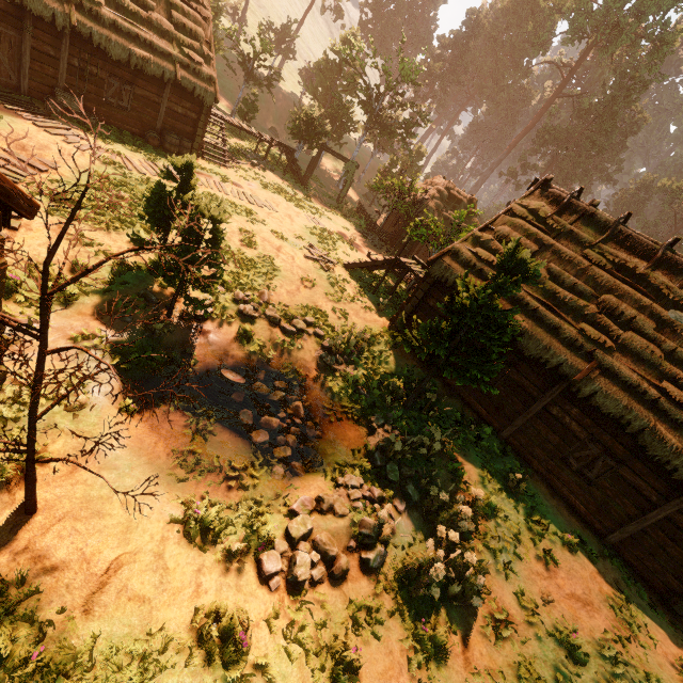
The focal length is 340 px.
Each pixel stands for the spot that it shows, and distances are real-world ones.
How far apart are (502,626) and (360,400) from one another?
6.65 m

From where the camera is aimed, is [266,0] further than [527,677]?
Yes

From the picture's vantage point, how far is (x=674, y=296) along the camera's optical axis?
11055mm

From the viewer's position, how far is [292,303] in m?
13.5

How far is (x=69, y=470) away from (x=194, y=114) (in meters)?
19.3

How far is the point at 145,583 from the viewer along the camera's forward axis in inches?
204

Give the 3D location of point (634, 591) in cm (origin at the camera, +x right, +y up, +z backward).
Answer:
(799, -682, -931)

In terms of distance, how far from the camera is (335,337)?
477 inches

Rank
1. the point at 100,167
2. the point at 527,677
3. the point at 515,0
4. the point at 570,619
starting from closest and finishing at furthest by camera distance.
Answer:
the point at 527,677 < the point at 570,619 < the point at 100,167 < the point at 515,0

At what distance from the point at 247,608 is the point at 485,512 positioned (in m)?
6.74

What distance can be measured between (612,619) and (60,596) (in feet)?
36.5

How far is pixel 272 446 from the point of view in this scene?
9.04m

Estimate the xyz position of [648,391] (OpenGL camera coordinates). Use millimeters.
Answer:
(8683, -1404, -9664)

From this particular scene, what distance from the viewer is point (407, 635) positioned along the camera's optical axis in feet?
21.3

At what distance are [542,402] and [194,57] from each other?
2207 cm

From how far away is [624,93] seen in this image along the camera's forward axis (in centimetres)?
4756

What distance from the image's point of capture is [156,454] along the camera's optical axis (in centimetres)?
711

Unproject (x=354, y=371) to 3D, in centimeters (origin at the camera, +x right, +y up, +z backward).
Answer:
(47, -108, -1212)

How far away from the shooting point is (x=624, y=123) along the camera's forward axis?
55906mm

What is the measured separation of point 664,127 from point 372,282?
309 ft

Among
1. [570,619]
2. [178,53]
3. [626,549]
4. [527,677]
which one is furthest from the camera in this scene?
[178,53]

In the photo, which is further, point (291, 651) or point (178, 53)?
point (178, 53)

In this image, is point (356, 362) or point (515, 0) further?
point (515, 0)
